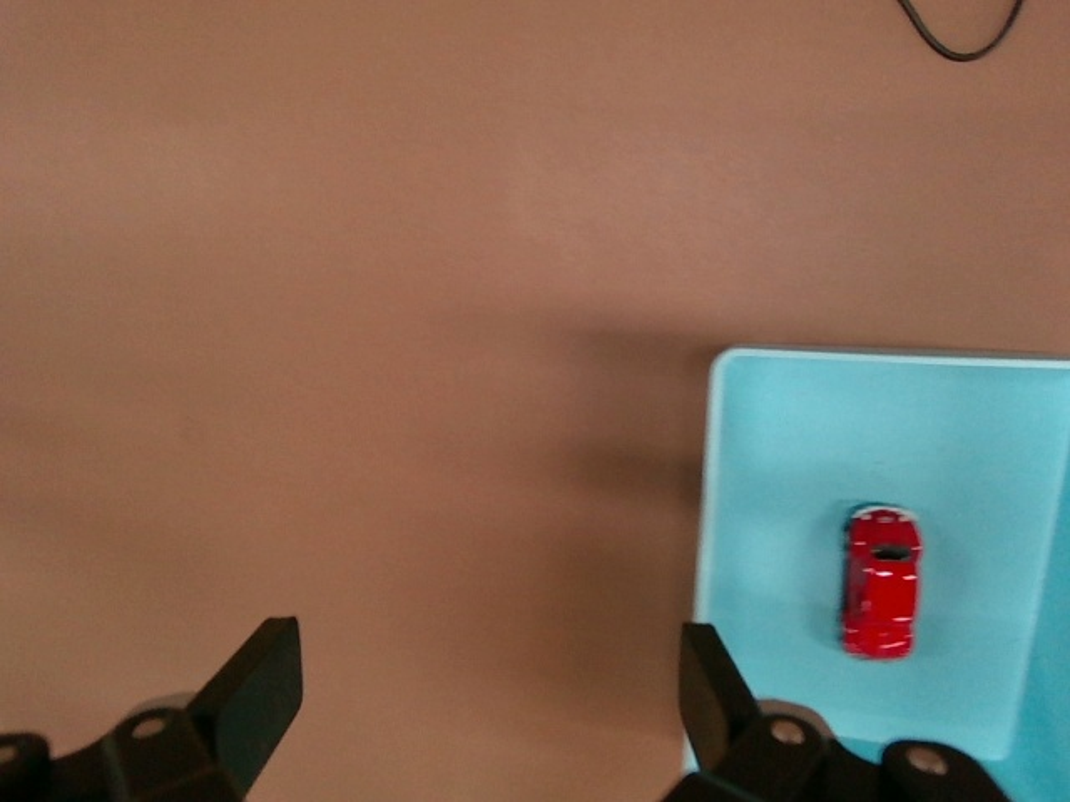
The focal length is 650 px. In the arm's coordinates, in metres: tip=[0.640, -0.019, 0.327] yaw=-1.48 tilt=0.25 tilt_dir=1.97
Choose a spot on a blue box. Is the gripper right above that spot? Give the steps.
Blue box: pixel (820, 433)
Going straight down, the gripper lands at: (626, 401)
Error right in the picture: about 0.134 m
Error up in the picture: about -0.018 m
Picture right, in the arm's axes = (cos(yaw), sin(yaw)) = (cos(-1.48), sin(-1.48)) = (0.091, -0.996)
Picture up, in the arm's axes = (-sin(yaw), cos(yaw)) = (0.996, 0.091)
Move = error right * picture right + error up * picture up = 0.134 * (0.091, -0.996) + (-0.018) * (0.996, 0.091) = (-0.006, -0.135) m
Target = tip + move = (0.640, -0.019) + (-0.006, -0.135) = (0.634, -0.154) m
Length of the move = sqrt((-0.006)^2 + (-0.135)^2) = 0.135 m
Lined up (within 0.02 m)? 0.135 >= 0.02, so no
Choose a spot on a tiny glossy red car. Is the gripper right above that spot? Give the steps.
Tiny glossy red car: pixel (881, 583)
Going straight down, the gripper lands at: (626, 401)
Error right in the picture: about 0.173 m
Error up in the picture: about -0.110 m
Picture right, in the arm's axes = (cos(yaw), sin(yaw)) = (cos(-1.48), sin(-1.48)) = (0.091, -0.996)
Picture up, in the arm's axes = (-sin(yaw), cos(yaw)) = (0.996, 0.091)
Move = error right * picture right + error up * picture up = 0.173 * (0.091, -0.996) + (-0.110) * (0.996, 0.091) = (-0.094, -0.182) m
Target = tip + move = (0.640, -0.019) + (-0.094, -0.182) = (0.546, -0.201) m
Length of the move = sqrt((-0.094)^2 + (-0.182)^2) = 0.205 m
Lined up (within 0.02 m)? 0.205 >= 0.02, so no
